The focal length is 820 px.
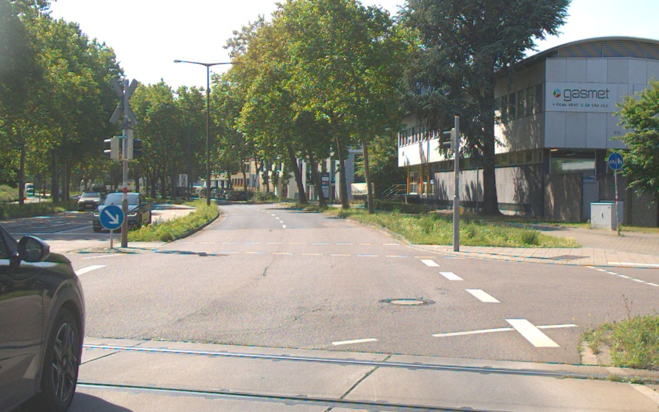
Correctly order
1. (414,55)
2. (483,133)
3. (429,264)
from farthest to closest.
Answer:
(414,55), (483,133), (429,264)

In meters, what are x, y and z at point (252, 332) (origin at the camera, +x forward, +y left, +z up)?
(8.92, 0.82, -1.29)

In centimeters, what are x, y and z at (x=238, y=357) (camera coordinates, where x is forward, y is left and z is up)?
(784, 85, -135)

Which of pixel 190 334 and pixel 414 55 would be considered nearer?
pixel 190 334

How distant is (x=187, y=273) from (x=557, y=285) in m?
6.41

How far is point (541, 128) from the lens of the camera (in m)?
44.8

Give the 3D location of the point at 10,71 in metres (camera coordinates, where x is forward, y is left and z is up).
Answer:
(42.11, 16.00, 6.44)

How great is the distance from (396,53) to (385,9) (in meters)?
2.31

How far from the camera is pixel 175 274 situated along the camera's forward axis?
47.5 ft

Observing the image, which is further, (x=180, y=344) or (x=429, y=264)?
(x=429, y=264)

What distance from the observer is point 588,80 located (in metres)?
44.4

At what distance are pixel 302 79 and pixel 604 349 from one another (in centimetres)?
3716

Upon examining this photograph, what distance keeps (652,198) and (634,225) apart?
1.51m

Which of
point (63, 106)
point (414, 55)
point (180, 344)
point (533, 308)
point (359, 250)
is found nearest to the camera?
point (180, 344)

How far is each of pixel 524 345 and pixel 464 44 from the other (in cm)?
4124

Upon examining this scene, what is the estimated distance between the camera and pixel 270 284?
42.4 ft

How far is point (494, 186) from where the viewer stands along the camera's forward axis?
155ft

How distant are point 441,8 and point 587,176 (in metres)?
12.3

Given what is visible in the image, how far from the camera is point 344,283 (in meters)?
13.2

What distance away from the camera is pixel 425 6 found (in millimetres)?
45322

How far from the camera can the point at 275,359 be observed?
7696 mm

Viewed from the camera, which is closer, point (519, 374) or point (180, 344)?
point (519, 374)

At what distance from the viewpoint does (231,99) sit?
2990 inches
